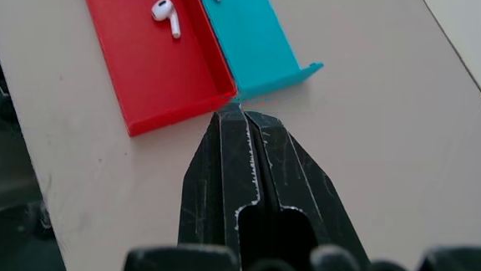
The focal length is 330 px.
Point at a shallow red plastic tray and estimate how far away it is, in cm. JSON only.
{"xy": [169, 79], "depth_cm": 24.7}
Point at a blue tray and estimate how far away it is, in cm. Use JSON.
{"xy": [262, 33], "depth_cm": 28.2}
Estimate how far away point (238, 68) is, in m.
0.27
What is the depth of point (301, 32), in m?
0.29
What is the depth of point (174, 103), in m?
0.24
